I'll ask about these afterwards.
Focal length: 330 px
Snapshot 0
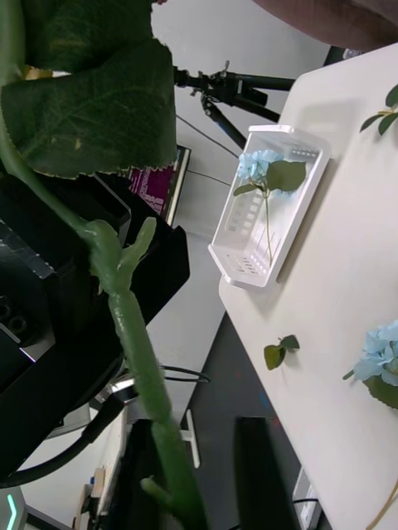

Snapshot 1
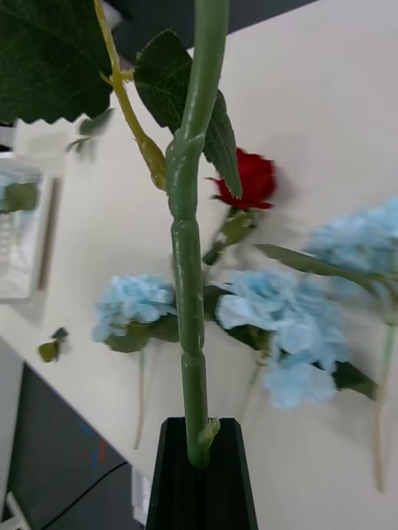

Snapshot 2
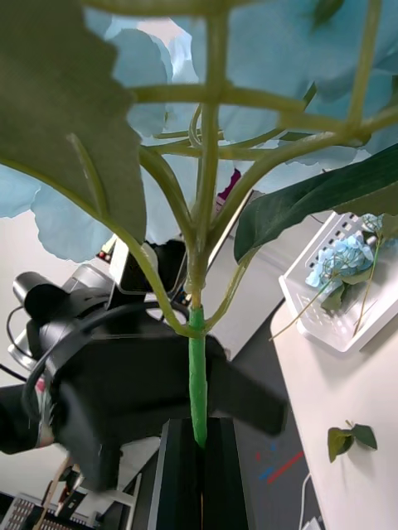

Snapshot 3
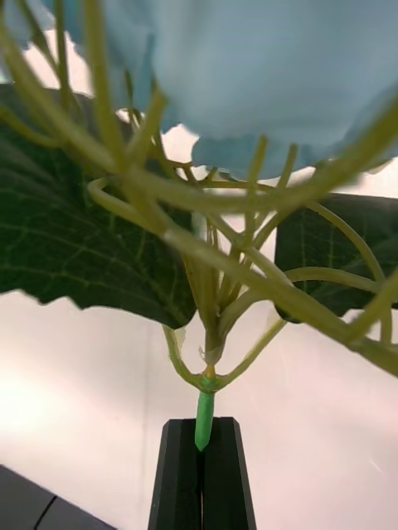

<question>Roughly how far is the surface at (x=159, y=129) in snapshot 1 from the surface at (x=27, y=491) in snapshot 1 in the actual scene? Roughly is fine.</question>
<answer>306 centimetres</answer>
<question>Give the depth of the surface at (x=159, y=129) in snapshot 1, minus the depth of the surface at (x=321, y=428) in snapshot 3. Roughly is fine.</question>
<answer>33 centimetres</answer>
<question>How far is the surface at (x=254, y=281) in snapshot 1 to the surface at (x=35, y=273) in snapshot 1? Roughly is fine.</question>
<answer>67 centimetres</answer>
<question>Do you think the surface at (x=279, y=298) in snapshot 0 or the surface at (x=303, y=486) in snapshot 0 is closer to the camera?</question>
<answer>the surface at (x=279, y=298) in snapshot 0</answer>
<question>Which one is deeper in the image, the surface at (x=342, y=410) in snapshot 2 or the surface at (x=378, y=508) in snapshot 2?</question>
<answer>the surface at (x=342, y=410) in snapshot 2</answer>
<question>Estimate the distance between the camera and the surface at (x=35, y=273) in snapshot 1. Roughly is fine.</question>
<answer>83 centimetres</answer>
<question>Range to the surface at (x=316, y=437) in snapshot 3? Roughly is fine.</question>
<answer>26 centimetres</answer>
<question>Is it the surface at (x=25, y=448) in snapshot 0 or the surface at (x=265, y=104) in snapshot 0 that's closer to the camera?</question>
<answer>the surface at (x=25, y=448) in snapshot 0</answer>
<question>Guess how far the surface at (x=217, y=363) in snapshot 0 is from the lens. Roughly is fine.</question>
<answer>290 centimetres</answer>
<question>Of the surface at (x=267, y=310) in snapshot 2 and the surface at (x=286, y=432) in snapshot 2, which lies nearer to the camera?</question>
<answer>the surface at (x=286, y=432) in snapshot 2</answer>
